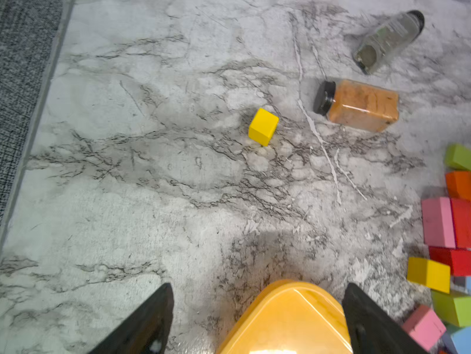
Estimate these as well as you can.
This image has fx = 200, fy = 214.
What sign is the black lid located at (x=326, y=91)'s horizontal offset from centre if rightward counts as positive, positive or negative?
A) positive B) negative
Answer: A
Which half of the frame is the worse place to drop a tool that must not touch the black lid, left or right?
A) right B) left
Answer: A
